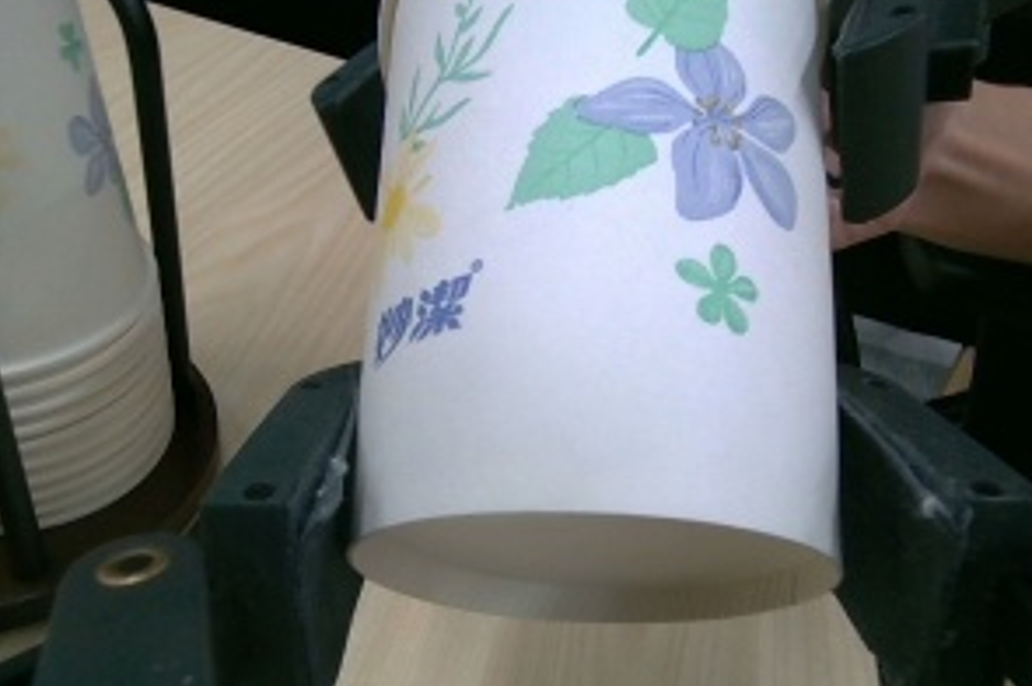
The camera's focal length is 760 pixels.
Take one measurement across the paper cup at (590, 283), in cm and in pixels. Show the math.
Real size ≈ 5.0 cm
Edges: (376, 283), (830, 283)
Size in pixels = 830 − 376 = 454 px
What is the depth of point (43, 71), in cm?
13.5
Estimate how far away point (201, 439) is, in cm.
21.7
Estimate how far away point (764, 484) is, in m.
0.071
